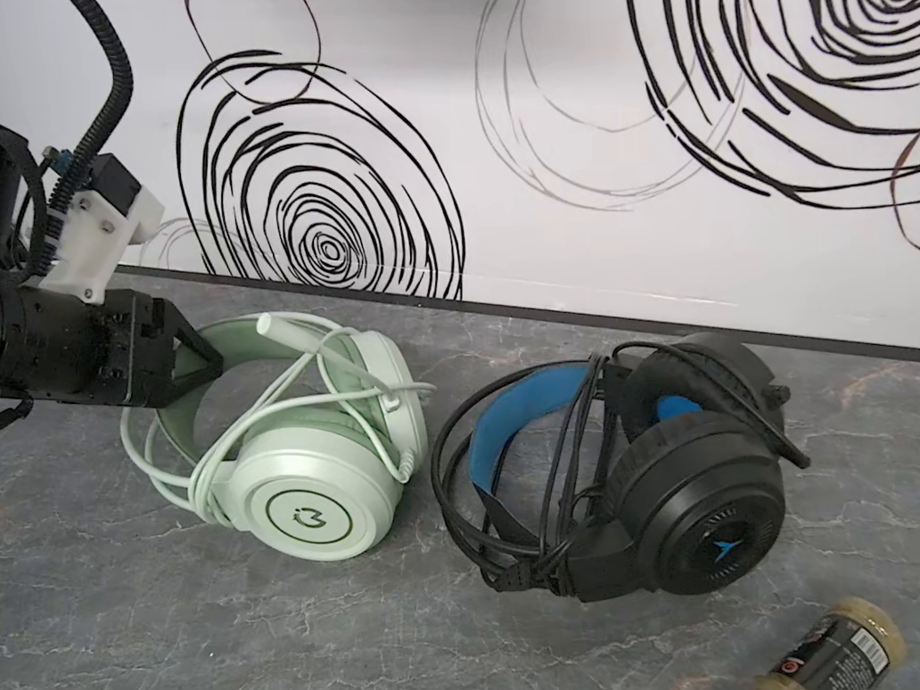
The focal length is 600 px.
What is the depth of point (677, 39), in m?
0.417
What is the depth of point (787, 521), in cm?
39.1
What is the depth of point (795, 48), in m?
0.400
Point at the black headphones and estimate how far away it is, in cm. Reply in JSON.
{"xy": [677, 526], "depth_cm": 30.7}
